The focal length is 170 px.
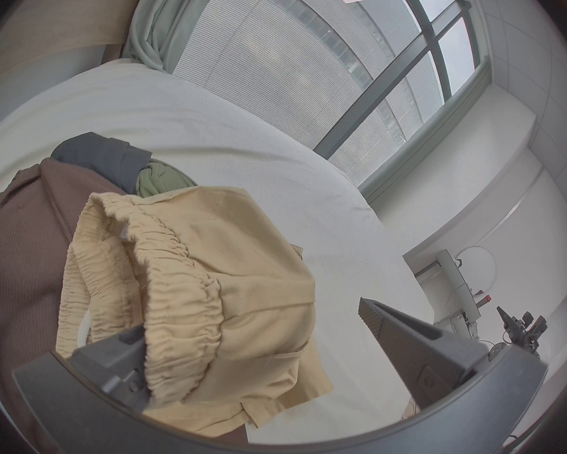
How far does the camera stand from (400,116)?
1.22 meters

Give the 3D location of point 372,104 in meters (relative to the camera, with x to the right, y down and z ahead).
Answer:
(0.730, -0.970, 1.051)

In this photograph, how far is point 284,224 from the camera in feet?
1.23

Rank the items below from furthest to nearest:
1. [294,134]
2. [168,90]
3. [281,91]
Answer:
[294,134], [281,91], [168,90]

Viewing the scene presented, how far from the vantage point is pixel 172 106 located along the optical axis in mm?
376

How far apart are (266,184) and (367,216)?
81.0 centimetres

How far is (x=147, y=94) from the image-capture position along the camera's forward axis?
330 millimetres

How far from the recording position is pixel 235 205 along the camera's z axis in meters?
0.17

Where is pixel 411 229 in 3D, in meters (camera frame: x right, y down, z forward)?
(1.518, 0.046, 1.701)

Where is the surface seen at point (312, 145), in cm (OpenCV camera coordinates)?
(27.0, -74.1, 141.4)

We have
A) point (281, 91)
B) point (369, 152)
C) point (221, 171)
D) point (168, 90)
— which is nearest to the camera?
point (221, 171)

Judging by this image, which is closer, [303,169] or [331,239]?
[331,239]

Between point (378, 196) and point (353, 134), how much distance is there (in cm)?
90.9

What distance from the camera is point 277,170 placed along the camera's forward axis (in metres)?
0.54

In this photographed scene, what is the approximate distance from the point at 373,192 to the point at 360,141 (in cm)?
67.9

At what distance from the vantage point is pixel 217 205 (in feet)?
0.54

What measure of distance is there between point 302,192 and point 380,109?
1319mm

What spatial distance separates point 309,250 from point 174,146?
1.229 feet

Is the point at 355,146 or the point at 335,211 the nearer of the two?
the point at 335,211

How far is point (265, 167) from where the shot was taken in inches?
19.35

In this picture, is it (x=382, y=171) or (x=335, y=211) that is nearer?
(x=335, y=211)

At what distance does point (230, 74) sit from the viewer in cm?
75.8

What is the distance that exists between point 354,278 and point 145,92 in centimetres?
85.7
